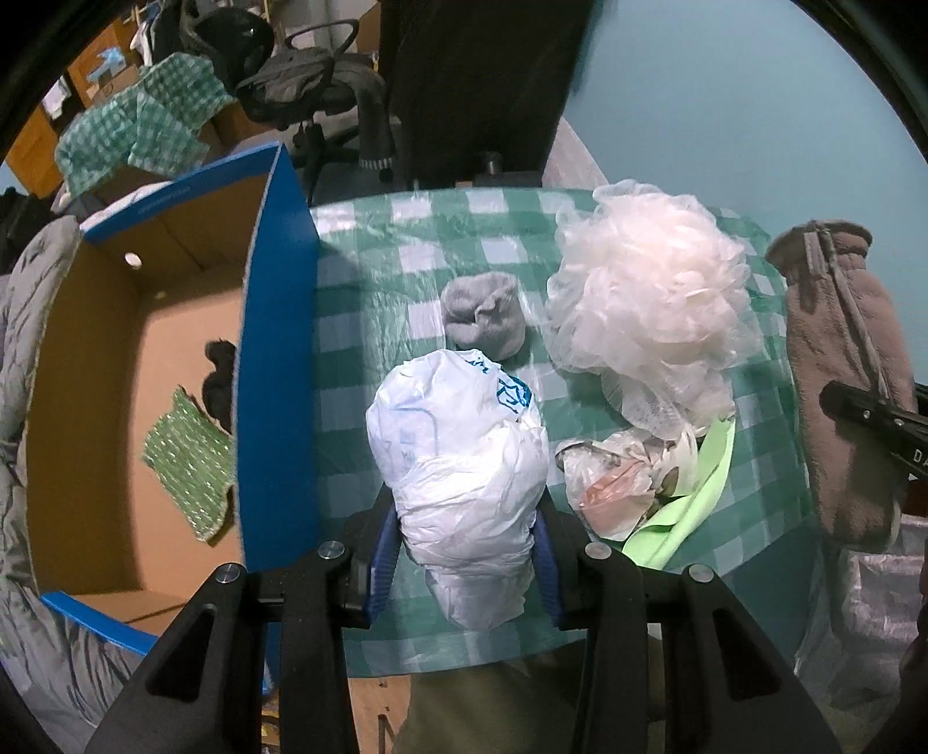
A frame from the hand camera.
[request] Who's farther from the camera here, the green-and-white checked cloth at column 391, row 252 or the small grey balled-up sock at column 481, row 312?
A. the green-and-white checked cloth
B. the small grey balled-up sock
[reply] A
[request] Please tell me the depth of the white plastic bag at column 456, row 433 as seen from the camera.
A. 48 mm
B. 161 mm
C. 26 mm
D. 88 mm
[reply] D
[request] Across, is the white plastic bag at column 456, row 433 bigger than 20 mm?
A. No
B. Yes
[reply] B
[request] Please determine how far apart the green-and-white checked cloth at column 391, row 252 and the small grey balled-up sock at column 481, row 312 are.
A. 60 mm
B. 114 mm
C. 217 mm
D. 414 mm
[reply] B
